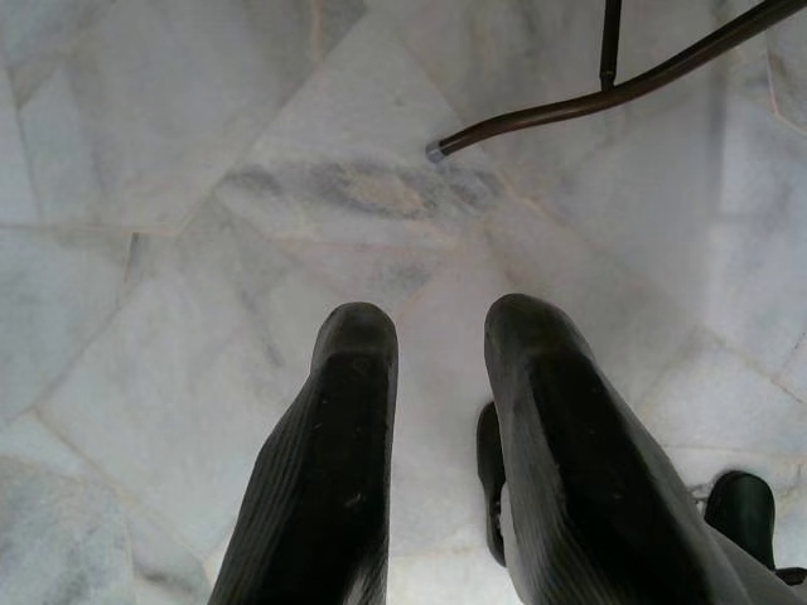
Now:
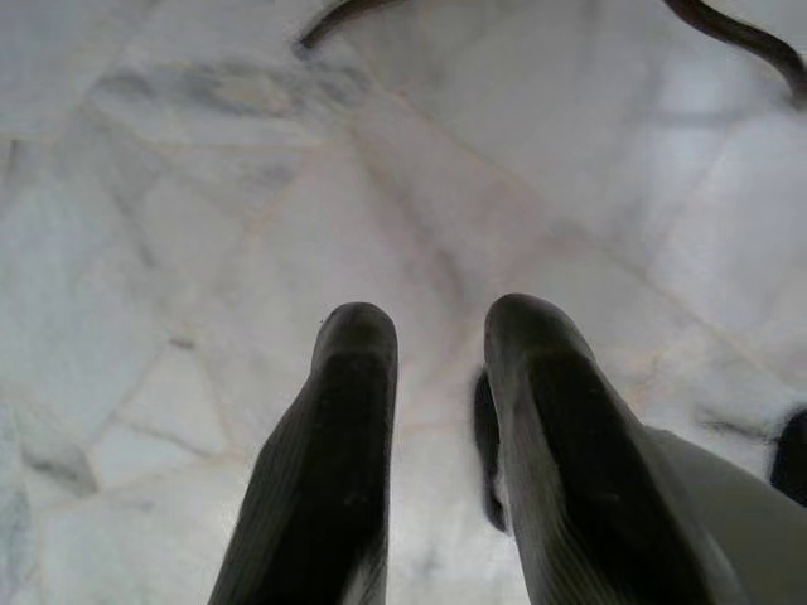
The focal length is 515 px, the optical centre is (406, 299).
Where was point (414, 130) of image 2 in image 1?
[548, 235]
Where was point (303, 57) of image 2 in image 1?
[436, 161]
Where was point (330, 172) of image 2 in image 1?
[466, 274]
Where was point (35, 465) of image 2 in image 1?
[148, 576]
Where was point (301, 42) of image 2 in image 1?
[438, 147]
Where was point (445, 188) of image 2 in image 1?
[582, 293]
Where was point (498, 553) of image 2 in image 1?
out of view
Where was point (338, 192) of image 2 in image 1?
[474, 294]
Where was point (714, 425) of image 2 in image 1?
out of view
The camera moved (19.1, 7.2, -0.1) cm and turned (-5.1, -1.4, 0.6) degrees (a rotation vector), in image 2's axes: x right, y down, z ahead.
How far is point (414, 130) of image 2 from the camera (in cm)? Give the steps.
Same point in image 1: (548, 235)
Lens distortion: small
Without the rotation = (548, 235) rotated by (5.1, 1.4, -0.6) degrees = (563, 186)
Disparity in x = 563 - 414 = 149 px
Pixels from centre = 563 - 406 = 157 px
Depth = (focal length × move right - pixels from centre × move ahead) / disparity = (515 × 19.1 - 157 × (-0.1)) / 149 = (9836.5 - (-15.7)) / 149 = 9852.2 / 149 = 66.1 cm
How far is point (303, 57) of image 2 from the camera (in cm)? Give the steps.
Same point in image 1: (436, 161)
Lens distortion: small
Without the rotation = (436, 161) rotated by (5.1, 1.4, -0.6) degrees = (448, 110)
Disparity in x = 448 - 303 = 145 px
Pixels from centre = 448 - 406 = 42 px
Depth = (focal length × move right - pixels from centre × move ahead) / disparity = (515 × 19.1 - 42 × (-0.1)) / 145 = (9836.5 - (-4.2)) / 145 = 9840.7 / 145 = 67.9 cm
